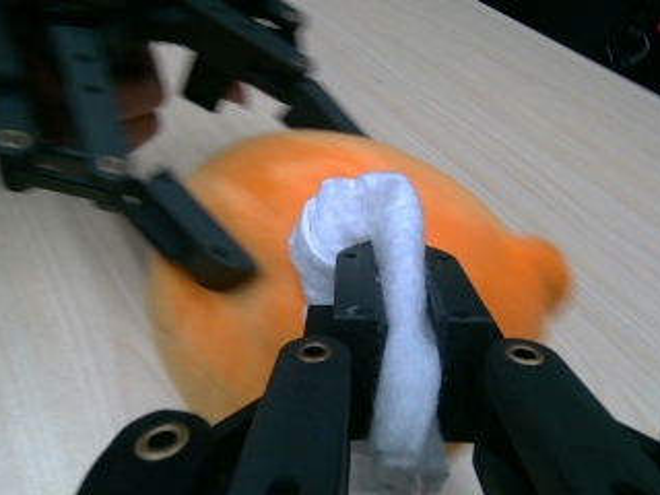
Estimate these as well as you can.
Question: From the camera, how far is the white wipe near (405, 287)? Round it.
Answer: 0.08 m.

Question: From the camera, how far is the orange plush toy near (252, 300)? Round it.
Answer: 0.11 m.

Question: From the camera, how far is the spot at (227, 244)? Round it.
Answer: 0.11 m.

